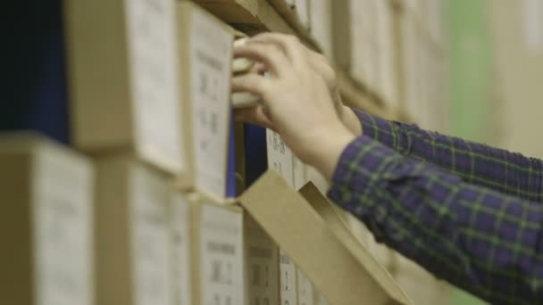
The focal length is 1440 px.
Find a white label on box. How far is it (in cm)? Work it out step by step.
Pixel: (210, 102)
Opposite edges: (206, 16), (212, 193)
Size in pixels = √((212 − 206)² + (193 − 16)²) = 177 px
True size ≈ 22.0 cm
Depth = focal length × true size / size in pixels = 1440 × 22.0 / 177 = 179.0 cm
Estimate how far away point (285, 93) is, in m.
1.79
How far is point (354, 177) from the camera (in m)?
1.77
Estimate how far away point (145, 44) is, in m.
1.58
